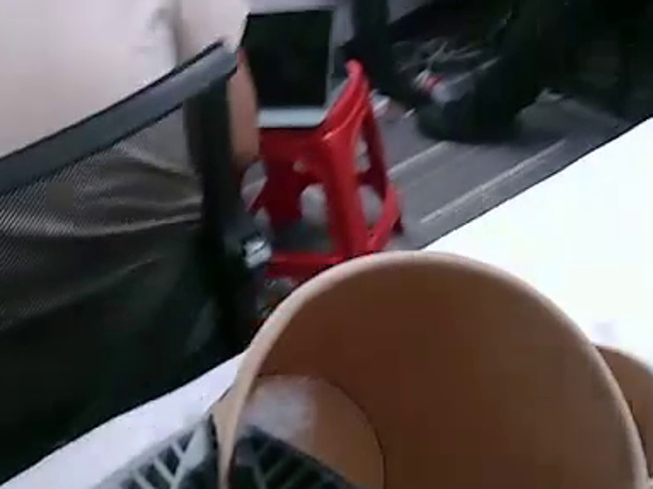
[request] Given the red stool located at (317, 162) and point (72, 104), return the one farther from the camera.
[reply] The red stool located at (317, 162)
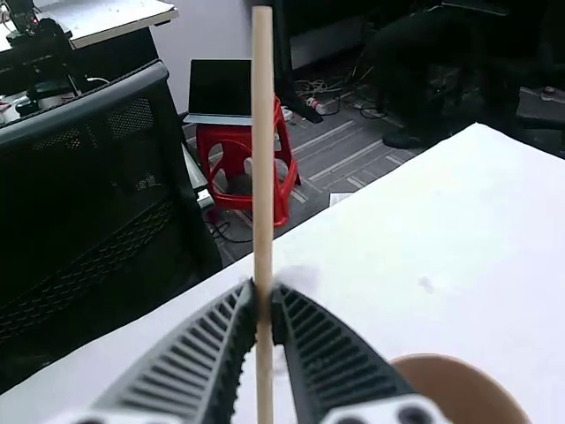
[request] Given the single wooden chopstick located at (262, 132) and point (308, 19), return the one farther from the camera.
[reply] Point (308, 19)
